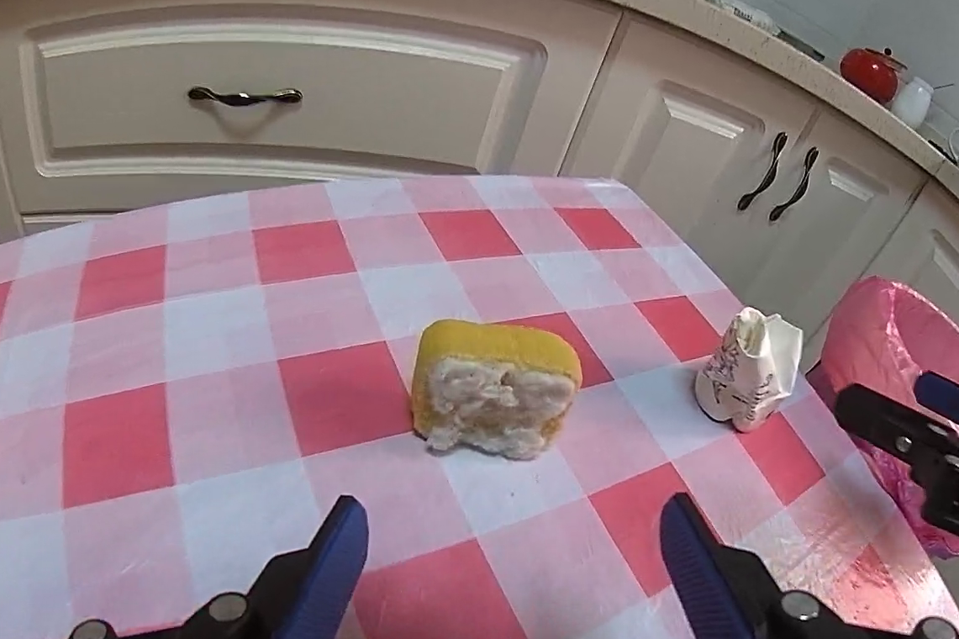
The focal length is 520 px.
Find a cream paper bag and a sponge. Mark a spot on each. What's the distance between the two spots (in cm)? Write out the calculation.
Cream paper bag: pixel (748, 377), depth ~ 25.3 cm
Sponge: pixel (491, 388), depth ~ 19.7 cm
Offset across the image ~ 13.1 cm
Depth offset = 25.3 - 19.7 = 5.6 cm
Distance = sqrt(offset across the image**2 + depth offset**2) = sqrt(13.1**2 + 5.6**2) = 14.2 cm
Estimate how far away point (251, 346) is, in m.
0.234
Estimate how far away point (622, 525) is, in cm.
22.9
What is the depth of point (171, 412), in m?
0.197
